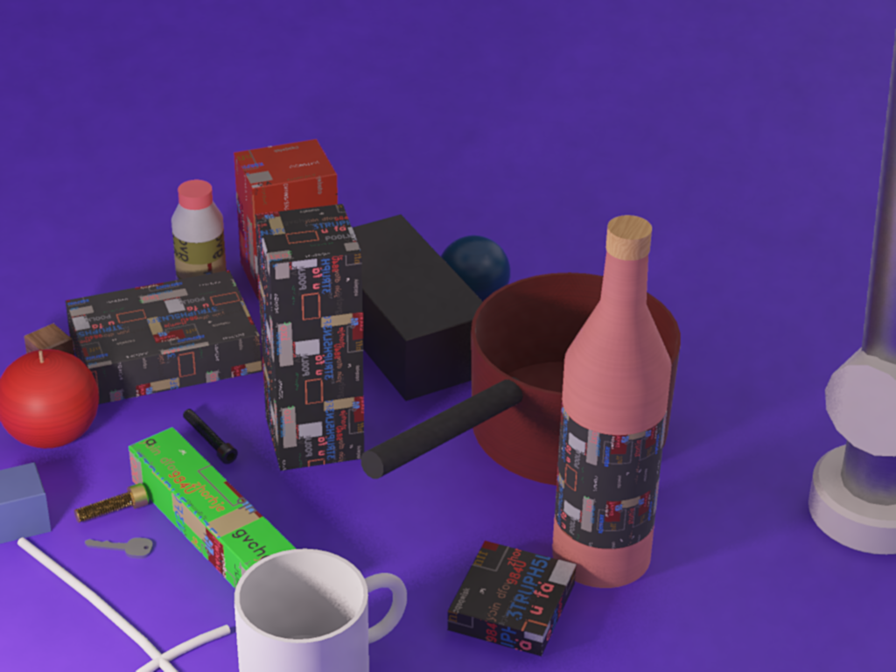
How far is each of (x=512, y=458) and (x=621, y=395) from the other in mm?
226

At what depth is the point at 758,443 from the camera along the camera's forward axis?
1.567 m

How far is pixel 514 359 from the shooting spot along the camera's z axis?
162.7 centimetres

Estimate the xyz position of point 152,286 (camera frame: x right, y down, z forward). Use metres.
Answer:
(-0.261, -0.044, 1.665)

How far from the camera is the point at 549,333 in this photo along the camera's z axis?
5.341 ft

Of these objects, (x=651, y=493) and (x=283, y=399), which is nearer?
(x=651, y=493)

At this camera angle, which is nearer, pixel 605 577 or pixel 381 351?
pixel 605 577

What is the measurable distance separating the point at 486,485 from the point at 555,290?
189 millimetres

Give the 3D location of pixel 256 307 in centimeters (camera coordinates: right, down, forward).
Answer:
(-17.4, -2.6, 171.2)

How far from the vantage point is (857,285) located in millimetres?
1754

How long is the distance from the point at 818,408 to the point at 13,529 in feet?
2.213

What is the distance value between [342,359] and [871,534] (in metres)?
0.430

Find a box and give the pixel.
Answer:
[414,310]

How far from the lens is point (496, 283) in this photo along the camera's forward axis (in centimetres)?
168.0

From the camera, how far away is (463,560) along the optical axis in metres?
1.448

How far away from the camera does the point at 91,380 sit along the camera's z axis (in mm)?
1532

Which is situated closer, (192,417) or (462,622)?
(462,622)

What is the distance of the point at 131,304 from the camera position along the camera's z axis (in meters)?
1.642
